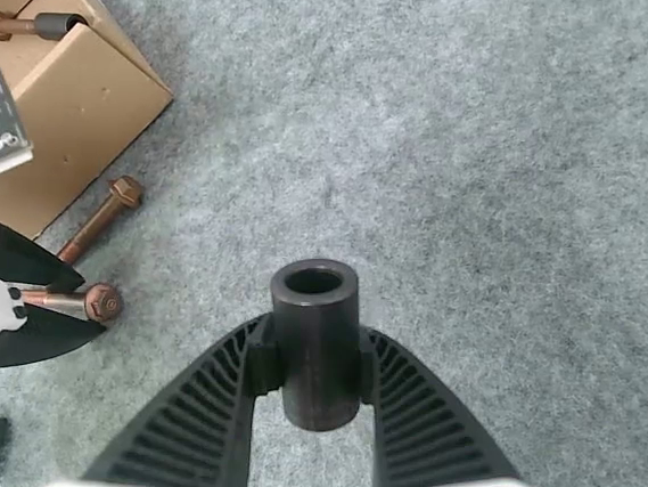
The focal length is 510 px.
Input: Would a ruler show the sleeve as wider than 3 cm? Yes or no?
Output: no
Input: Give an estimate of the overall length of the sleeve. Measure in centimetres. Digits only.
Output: 4.1
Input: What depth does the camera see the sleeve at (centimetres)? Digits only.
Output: 11.0
